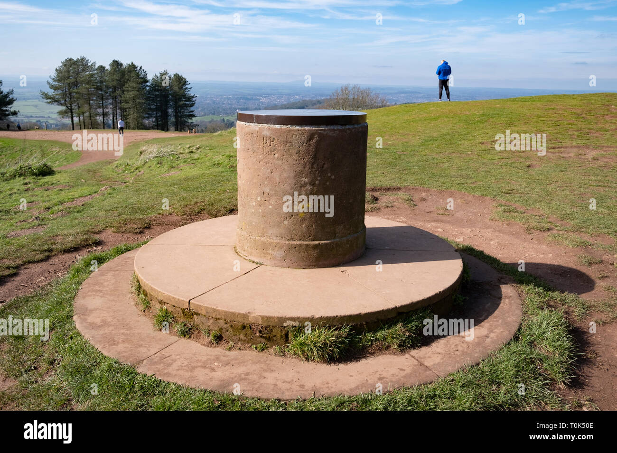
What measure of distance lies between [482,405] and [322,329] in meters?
1.36

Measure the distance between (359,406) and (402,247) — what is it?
2.83m

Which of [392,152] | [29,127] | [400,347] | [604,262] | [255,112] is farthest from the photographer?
[29,127]

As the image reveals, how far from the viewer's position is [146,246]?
223 inches

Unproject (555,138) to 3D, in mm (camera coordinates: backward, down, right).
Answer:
(-16156, -3199, 8934)

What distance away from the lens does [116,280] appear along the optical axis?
5.45m

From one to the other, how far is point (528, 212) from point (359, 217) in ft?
17.0

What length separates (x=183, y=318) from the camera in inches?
166

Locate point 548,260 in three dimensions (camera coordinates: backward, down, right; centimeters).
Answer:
(-658, 50, 354)

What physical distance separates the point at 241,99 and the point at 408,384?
78194 mm

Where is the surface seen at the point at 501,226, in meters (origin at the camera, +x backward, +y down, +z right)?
(-8.13, 0.00, 3.52)

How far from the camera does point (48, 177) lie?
56.2 feet

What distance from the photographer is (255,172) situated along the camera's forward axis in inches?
189

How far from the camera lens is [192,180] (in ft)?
39.6

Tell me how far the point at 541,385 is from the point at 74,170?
19130 mm

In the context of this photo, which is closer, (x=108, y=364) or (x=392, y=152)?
(x=108, y=364)

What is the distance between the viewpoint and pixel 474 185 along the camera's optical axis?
1090cm

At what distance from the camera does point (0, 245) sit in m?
7.18

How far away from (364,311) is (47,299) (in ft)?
12.2

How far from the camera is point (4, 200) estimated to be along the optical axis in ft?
39.8
